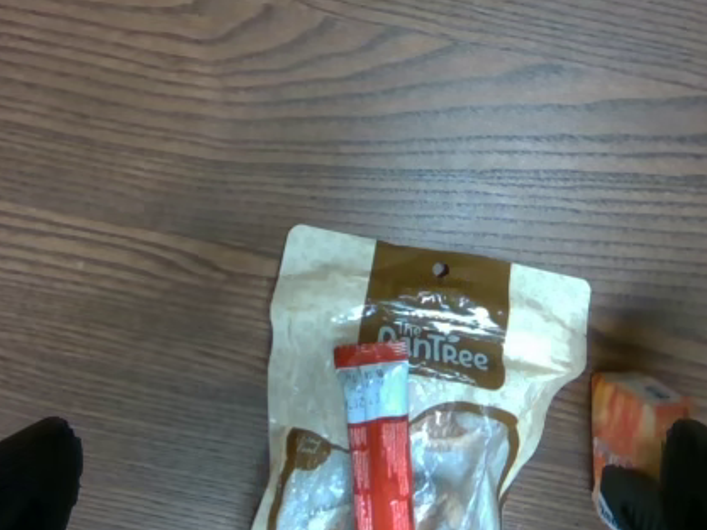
I need to line up with the small orange box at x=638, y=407. How far sideways?
(A) 12.1 centimeters left
(B) 12.1 centimeters right
B
How far sideways must you move the gripper to be aligned with the snack bag at x=487, y=315?
(A) 6.0 centimeters right
(B) 6.0 centimeters left
A
How far does the arm still need to advance before the fingertips are even with the snack bag at x=487, y=315?
(A) 15.5 centimeters
(B) 23.7 centimeters
(C) 36.3 centimeters
(D) 10.1 centimeters
A
